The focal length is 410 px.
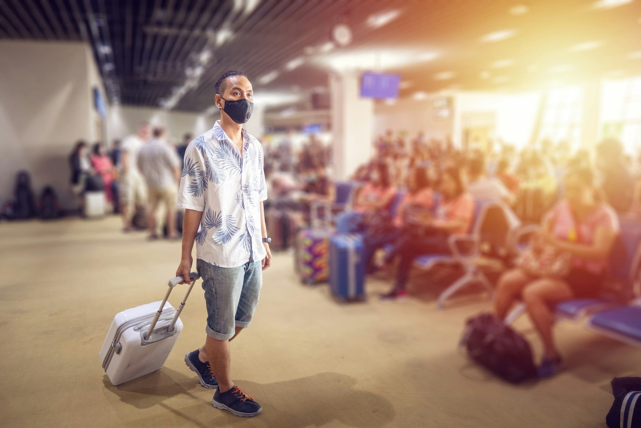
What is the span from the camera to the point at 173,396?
1857 mm

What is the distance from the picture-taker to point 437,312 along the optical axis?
12.8 ft

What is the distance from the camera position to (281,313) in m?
2.37

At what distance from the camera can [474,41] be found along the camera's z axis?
31.8ft

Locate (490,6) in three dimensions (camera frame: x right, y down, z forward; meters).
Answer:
(2.88, -3.50, 6.95)

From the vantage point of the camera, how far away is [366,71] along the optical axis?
36.8ft

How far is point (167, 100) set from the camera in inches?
907

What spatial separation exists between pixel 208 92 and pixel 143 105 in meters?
11.8

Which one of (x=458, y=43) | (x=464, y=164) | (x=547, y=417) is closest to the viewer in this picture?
(x=547, y=417)

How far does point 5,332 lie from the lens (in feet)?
5.75

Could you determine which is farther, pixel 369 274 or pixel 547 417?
pixel 369 274

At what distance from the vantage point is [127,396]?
182 cm

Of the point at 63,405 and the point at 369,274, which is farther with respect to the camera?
the point at 369,274

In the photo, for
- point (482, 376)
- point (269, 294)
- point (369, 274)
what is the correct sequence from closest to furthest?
point (482, 376)
point (269, 294)
point (369, 274)

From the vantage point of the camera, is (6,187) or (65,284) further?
(6,187)

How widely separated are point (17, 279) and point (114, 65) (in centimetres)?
1410

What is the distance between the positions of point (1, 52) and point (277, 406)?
33.7ft

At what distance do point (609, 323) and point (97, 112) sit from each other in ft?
42.0

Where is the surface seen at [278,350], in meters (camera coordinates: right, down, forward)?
(-0.21, 0.66, 2.00)

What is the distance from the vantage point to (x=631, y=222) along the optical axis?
115 inches

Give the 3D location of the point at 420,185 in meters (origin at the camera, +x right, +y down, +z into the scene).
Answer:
(1.15, -0.33, 4.74)

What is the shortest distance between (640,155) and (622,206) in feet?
24.1

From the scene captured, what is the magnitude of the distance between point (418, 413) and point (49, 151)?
9955 mm
